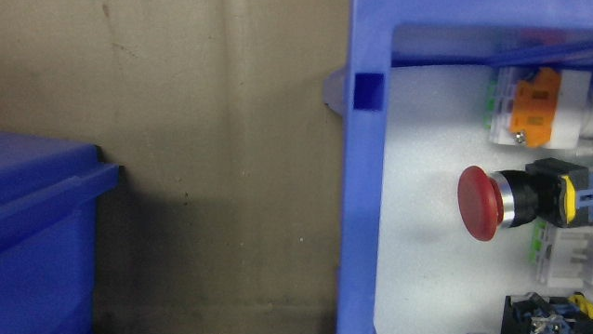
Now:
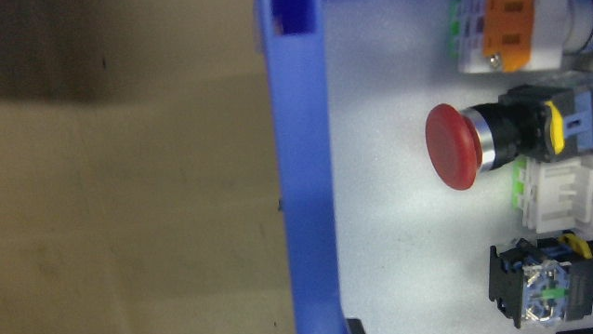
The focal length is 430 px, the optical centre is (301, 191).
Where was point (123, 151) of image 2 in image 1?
out of view
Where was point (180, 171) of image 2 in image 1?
out of view
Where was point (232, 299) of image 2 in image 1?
out of view
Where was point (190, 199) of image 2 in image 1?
out of view
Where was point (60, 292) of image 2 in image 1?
out of view
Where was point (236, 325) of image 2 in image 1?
out of view
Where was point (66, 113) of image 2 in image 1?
out of view
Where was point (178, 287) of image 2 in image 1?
out of view
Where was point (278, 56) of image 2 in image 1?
moved
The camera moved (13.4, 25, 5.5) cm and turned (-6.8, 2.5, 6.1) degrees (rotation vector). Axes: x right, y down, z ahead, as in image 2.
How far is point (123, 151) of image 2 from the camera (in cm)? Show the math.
Match in image 1: out of view, so can't triangulate
Depth ≈ 30.0 cm
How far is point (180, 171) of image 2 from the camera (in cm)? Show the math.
Match in image 1: out of view, so can't triangulate
Depth ≈ 30.8 cm
